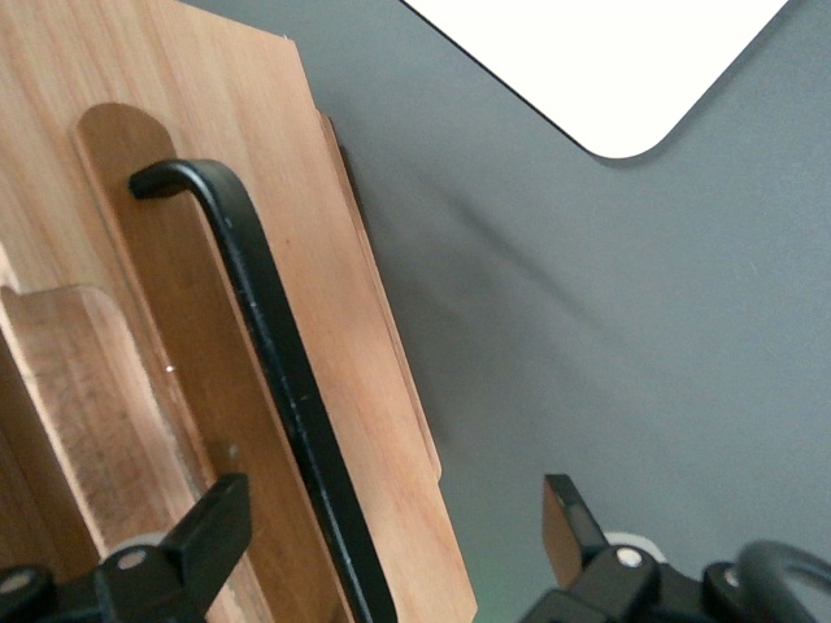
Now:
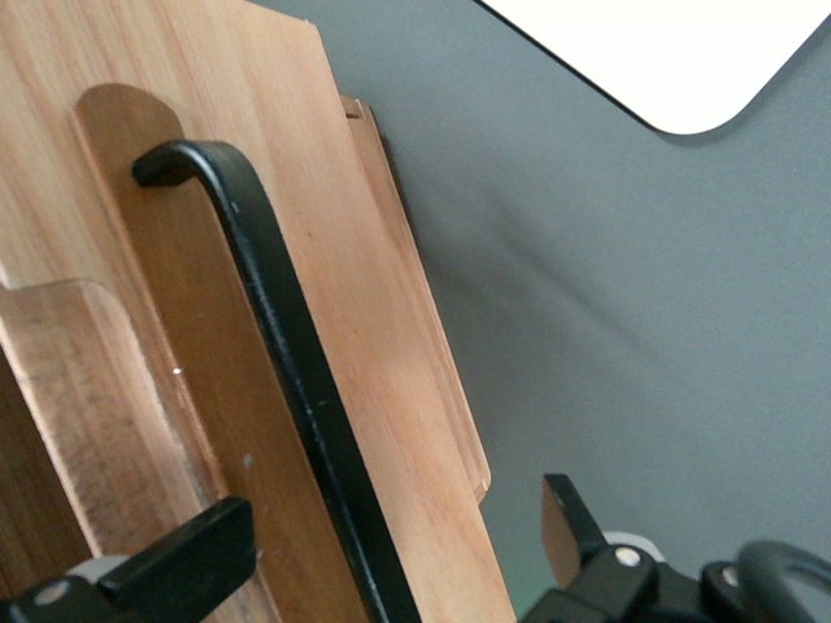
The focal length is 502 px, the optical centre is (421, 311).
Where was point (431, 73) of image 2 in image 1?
[387, 88]
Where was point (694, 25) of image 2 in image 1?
[622, 60]
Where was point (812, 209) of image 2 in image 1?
[721, 228]
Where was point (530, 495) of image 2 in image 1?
[478, 485]
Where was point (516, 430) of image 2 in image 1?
[465, 424]
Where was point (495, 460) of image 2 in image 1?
[446, 452]
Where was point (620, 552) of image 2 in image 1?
on the gripper
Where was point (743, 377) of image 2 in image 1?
[665, 376]
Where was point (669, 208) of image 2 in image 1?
[602, 223]
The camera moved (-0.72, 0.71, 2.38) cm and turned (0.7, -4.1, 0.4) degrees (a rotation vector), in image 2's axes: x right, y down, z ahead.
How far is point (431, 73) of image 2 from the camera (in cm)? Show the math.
Same point in image 1: (387, 88)
Lens distortion: small
Without the rotation = (387, 88) rotated by (-0.7, 4.1, -0.4) degrees = (422, 96)
Parallax in y = 96 - 73 = 23 px
Pixels from centre = 96 - 311 = -215 px
Depth = (focal length * move down - pixels from centre * move ahead) / parallax = (502 * 0.71 - (-215) * 2.38) / 23 = (356.42 - (-511.7)) / 23 = 868.12 / 23 = 37.7 cm
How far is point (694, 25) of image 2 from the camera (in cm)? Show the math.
Same point in image 1: (622, 60)
Lens distortion: small
Without the rotation = (622, 60) rotated by (-0.7, 4.1, -0.4) degrees = (662, 58)
Parallax in y = 58 - 25 = 33 px
Pixels from centre = 58 - 311 = -253 px
Depth = (focal length * move down - pixels from centre * move ahead) / parallax = (502 * 0.71 - (-253) * 2.38) / 33 = (356.42 - (-602.14)) / 33 = 958.56 / 33 = 29.0 cm
